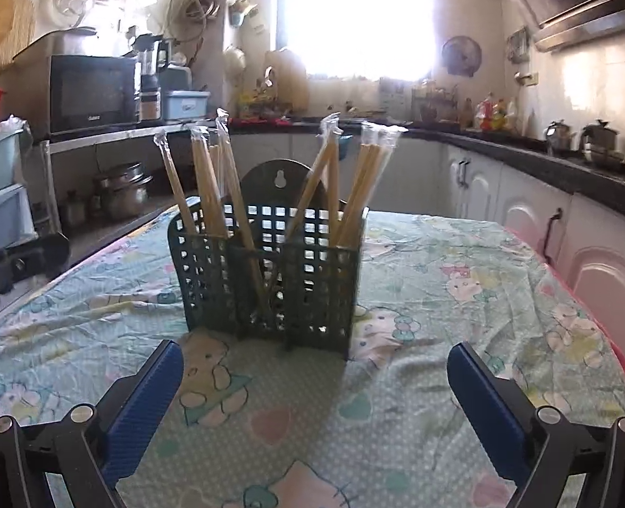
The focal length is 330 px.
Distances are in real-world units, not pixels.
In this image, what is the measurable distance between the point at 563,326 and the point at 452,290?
15.7cm

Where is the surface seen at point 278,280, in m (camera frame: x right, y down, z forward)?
(-0.029, 0.023, 0.281)

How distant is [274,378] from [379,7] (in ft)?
8.204

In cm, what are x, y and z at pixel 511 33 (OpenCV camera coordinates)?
(132.5, -147.1, 149.9)

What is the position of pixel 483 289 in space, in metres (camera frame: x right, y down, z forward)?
(0.228, 0.048, 0.392)

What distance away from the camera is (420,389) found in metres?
0.246

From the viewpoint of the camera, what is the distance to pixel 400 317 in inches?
13.58

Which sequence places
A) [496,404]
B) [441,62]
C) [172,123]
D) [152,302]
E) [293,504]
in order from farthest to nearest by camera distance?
[441,62] > [172,123] > [152,302] > [293,504] > [496,404]

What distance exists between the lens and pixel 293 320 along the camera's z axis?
29.3 centimetres

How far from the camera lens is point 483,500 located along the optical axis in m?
0.143

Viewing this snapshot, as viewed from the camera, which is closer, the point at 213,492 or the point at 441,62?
the point at 213,492

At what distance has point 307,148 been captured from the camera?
1.716m

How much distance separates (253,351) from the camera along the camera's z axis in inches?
11.64

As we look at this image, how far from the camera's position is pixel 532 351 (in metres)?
0.271

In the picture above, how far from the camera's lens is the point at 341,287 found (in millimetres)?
266

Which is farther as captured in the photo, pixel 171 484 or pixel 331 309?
pixel 331 309

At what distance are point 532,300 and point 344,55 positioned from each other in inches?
87.45

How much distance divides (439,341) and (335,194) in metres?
0.178

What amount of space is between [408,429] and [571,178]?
0.542 metres

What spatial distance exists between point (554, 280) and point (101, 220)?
1429 millimetres

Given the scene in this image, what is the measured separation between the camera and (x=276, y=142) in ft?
5.685

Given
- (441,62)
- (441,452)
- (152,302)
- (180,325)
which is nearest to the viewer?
(441,452)

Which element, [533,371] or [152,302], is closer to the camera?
[533,371]
